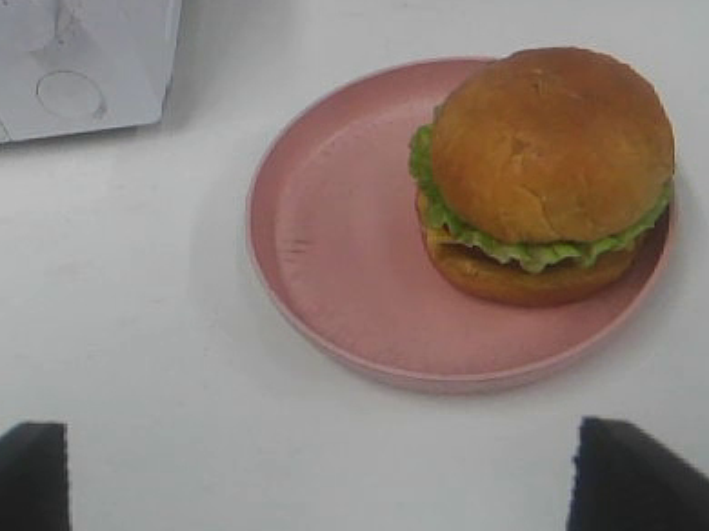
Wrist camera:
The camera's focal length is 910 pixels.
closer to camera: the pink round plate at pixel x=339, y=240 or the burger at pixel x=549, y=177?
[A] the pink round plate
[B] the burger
[B]

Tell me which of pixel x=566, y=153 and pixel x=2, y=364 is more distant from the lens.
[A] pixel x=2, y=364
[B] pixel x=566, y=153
[A]

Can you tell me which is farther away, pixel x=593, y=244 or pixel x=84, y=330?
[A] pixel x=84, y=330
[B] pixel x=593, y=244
[A]

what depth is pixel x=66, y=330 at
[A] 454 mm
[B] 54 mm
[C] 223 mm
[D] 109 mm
[A]

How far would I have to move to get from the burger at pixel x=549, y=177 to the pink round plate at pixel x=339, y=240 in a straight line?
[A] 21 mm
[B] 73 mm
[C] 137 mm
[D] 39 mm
[C]

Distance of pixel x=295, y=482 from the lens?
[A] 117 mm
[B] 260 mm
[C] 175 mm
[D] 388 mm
[D]

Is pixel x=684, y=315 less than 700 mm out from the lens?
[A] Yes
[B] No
[A]

